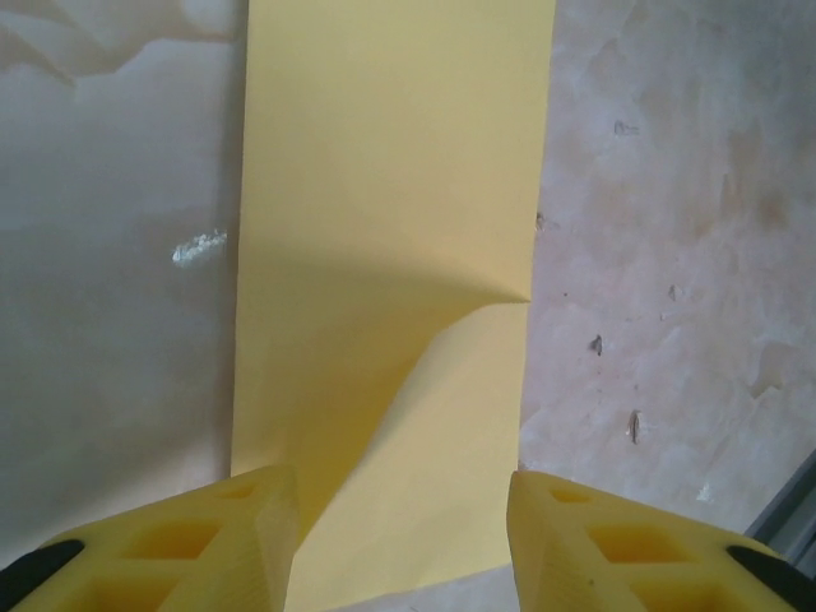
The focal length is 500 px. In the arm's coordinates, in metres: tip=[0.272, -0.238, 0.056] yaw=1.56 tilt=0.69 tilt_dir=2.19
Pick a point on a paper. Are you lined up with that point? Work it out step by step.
Paper: pixel (395, 128)
Going straight down, the gripper lands at: (313, 432)
Gap right in the image: about 0.023 m
Gap up in the image: about 0.080 m
Image right, in the arm's axes = (cos(yaw), sin(yaw)) = (cos(1.56), sin(1.56)) = (0.011, 1.000)
Image up, in the arm's axes = (-sin(yaw), cos(yaw)) = (-1.000, 0.011)
Move = gap right * image right + gap up * image up = 0.023 * (0.011, 1.000) + 0.080 * (-1.000, 0.011) = (-0.080, 0.024) m
Target = tip + move = (0.272, -0.238) + (-0.080, 0.024) = (0.192, -0.214) m
Distance to move = sqrt((-0.080)^2 + 0.024^2) = 0.084 m
Lined up (within 0.02 m)? 0.084 >= 0.02, so no
